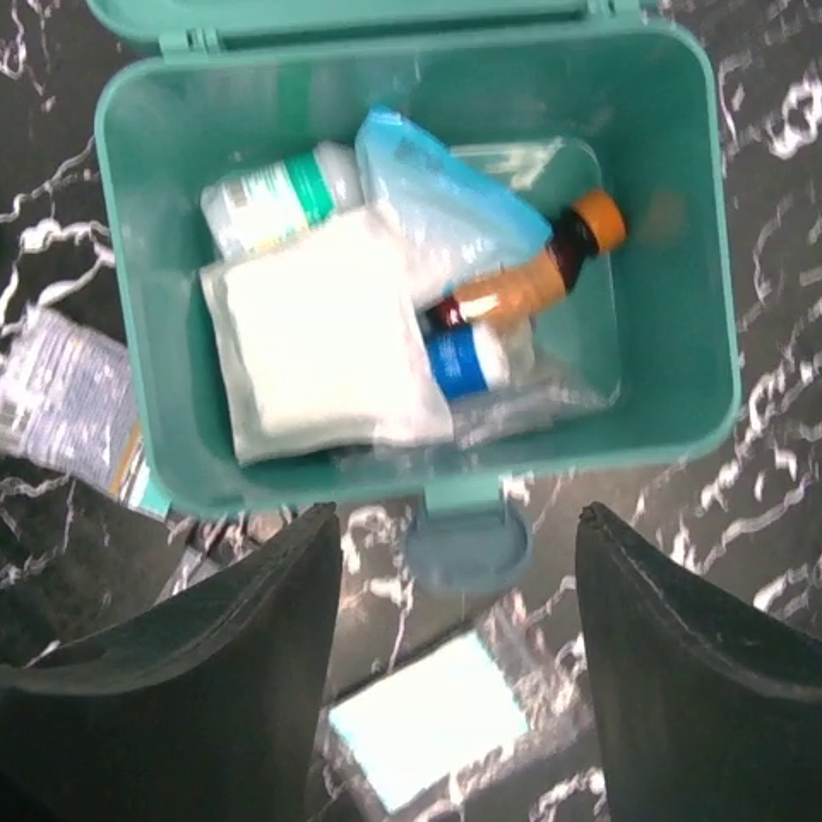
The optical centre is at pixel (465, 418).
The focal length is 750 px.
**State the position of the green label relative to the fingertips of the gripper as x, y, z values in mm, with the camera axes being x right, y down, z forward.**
(-69, -126, 177)

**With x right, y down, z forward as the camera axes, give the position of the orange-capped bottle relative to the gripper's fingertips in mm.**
(16, -71, 181)

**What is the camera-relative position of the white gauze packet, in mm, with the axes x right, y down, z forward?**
(-62, -39, 306)

